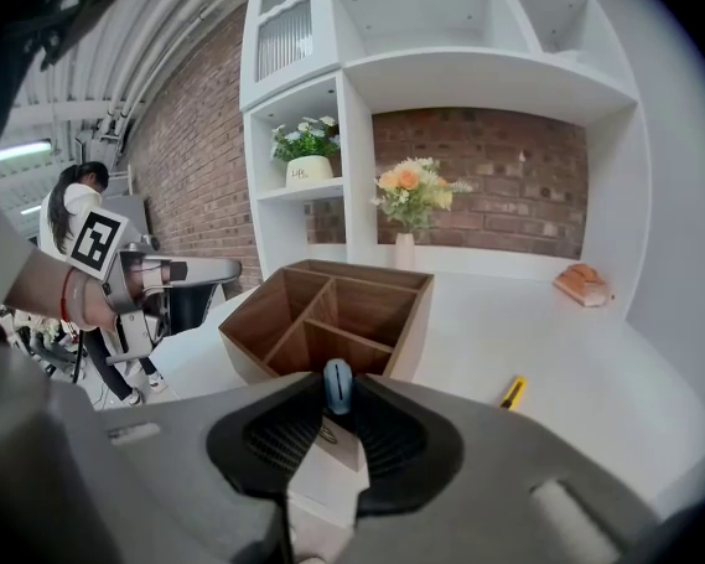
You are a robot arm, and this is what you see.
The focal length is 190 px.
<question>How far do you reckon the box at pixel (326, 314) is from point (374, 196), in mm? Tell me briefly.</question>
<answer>They're about 453 mm apart.</answer>
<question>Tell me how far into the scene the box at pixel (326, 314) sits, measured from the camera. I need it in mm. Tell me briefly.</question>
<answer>The camera is 198 mm from the box at pixel (326, 314).</answer>
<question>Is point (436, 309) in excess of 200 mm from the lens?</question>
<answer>Yep</answer>
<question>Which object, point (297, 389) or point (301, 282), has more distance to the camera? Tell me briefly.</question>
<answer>Farther: point (301, 282)</answer>
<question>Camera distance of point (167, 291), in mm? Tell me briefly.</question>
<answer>Looks like 162 mm.</answer>
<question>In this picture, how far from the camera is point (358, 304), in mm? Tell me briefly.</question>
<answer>Roughly 195 mm.</answer>
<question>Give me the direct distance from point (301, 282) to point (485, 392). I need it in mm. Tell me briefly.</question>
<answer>Around 258 mm.</answer>
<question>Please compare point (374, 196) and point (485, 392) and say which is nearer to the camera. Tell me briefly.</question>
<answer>The nearer one is point (485, 392).</answer>
